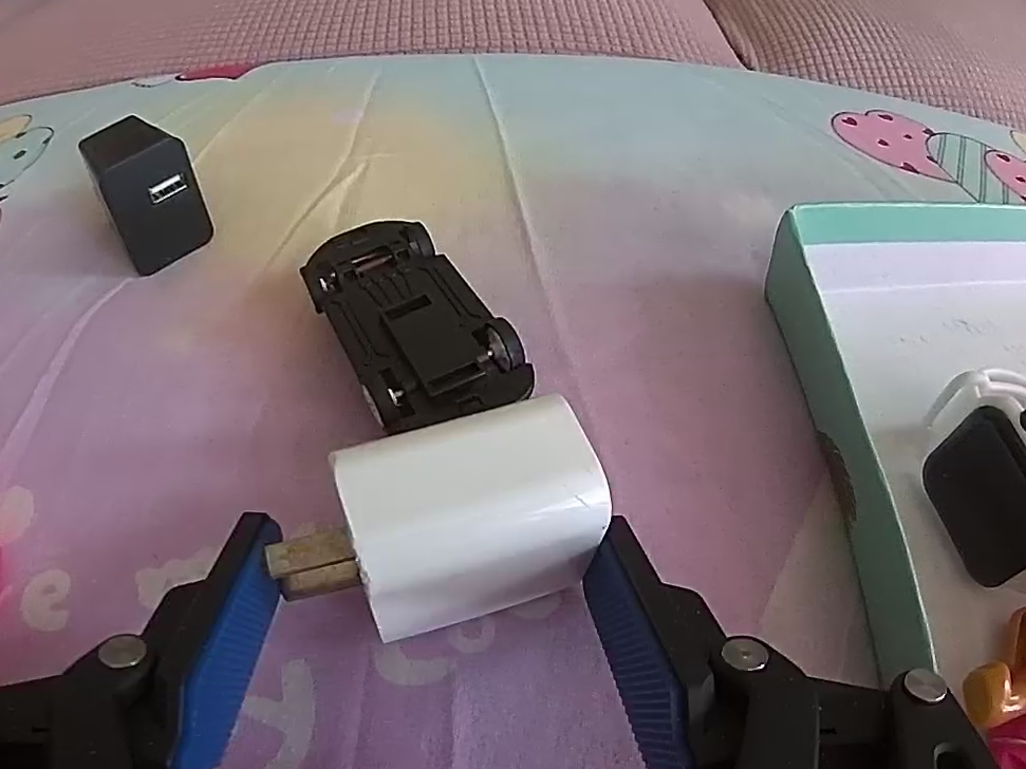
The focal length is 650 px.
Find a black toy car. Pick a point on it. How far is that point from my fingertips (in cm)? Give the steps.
Where the fingertips would meet: at (431, 535), depth ≈ 12.9 cm
Black toy car: at (428, 351), depth ≈ 13.9 cm
Forward = object depth − fingertip depth = 13.9 − 12.9 = 1.0 cm
Right of the fingertips ≈ -0.1 cm
Down from the fingertips ≈ -3.8 cm
Distance = √(forward² + right² + down²) = √(1.0² + (-0.1)² + (-3.8)²) = 3.9 cm
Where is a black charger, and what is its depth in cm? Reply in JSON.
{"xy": [141, 170], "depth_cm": 18.6}
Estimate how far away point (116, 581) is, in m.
0.137
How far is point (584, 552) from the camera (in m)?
0.104
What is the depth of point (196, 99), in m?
0.289
